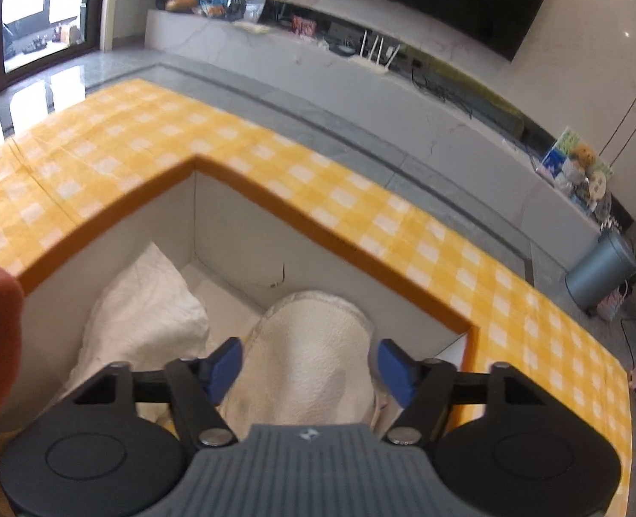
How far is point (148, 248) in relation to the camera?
181 millimetres

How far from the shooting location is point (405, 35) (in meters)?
1.300

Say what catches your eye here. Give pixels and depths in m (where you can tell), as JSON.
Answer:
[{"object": "crumpled white cloth", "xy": [145, 305], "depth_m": 0.153}, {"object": "grey bin", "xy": [600, 271]}, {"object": "orange-rimmed white box", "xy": [248, 245], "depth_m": 0.219}, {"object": "rolled cream towel", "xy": [312, 344], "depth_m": 0.189}]

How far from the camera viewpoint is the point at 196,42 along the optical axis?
153.3 cm

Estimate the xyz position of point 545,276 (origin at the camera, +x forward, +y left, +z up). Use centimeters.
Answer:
(123.2, -107.4, -7.4)

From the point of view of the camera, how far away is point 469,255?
0.404 metres

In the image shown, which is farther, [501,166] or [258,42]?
[258,42]

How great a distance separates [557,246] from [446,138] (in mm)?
805

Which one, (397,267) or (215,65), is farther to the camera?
(215,65)

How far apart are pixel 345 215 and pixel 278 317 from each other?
7.67 inches

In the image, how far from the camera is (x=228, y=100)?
1.344m

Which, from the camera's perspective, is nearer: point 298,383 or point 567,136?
point 298,383

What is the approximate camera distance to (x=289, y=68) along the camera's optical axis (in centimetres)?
144.5

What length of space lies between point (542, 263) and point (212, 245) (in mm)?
1582

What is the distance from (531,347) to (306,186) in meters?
0.352

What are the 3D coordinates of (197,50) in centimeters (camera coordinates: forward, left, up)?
(156.3, 72.5, 128.2)

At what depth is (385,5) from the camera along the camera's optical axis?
1230 mm

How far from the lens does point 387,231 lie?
0.375 m
